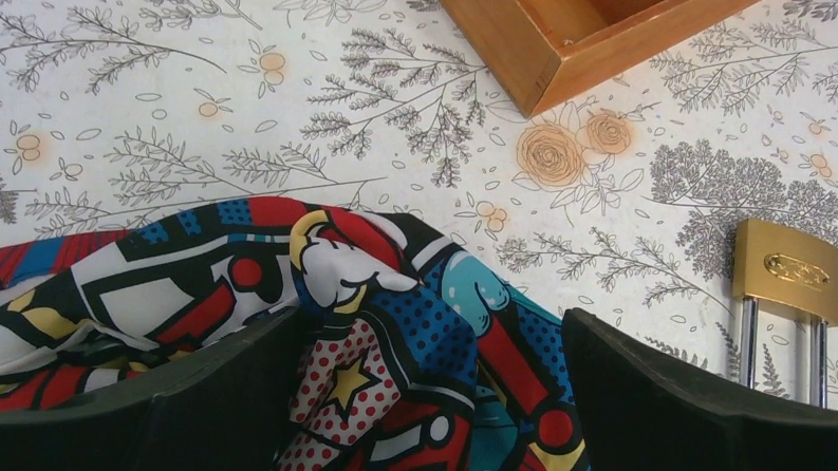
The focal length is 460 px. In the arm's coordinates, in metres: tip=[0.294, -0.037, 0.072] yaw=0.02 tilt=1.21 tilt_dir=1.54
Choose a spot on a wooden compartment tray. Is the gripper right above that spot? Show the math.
Wooden compartment tray: pixel (554, 44)
Spot straight below the gripper: (433, 315)
Error right in the image ≈ 0.057 m
Error up in the image ≈ 0.131 m
Image right, in the arm's axes = (cos(yaw), sin(yaw)) = (cos(0.02), sin(0.02)) = (1.000, 0.020)
Image up, in the arm's axes = (-sin(yaw), cos(yaw)) = (-0.020, 1.000)
Move = error right × image right + error up × image up = 0.057 × (1.000, 0.020) + 0.131 × (-0.020, 1.000) = (0.054, 0.132) m
Goal = tip + move = (0.294, -0.037) + (0.054, 0.132) = (0.348, 0.095) m
Length of the move = √(0.054² + 0.132²) = 0.143 m
Lined up (within 0.02 m)? 0.143 ≥ 0.02, so no
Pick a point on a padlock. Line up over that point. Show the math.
Padlock: pixel (787, 261)
Spot straight below the gripper: (433, 315)
Error right in the image ≈ 0.195 m
Error up in the image ≈ 0.046 m
Image right, in the arm's axes = (cos(yaw), sin(yaw)) = (cos(0.02), sin(0.02)) = (1.000, 0.020)
Image up, in the arm's axes = (-sin(yaw), cos(yaw)) = (-0.020, 1.000)
Move = error right × image right + error up × image up = 0.195 × (1.000, 0.020) + 0.046 × (-0.020, 1.000) = (0.194, 0.050) m
Goal = tip + move = (0.294, -0.037) + (0.194, 0.050) = (0.488, 0.013) m
Length of the move = √(0.194² + 0.050²) = 0.200 m
Lined up before the move (within 0.02 m)? 0.200 ≥ 0.02, so no
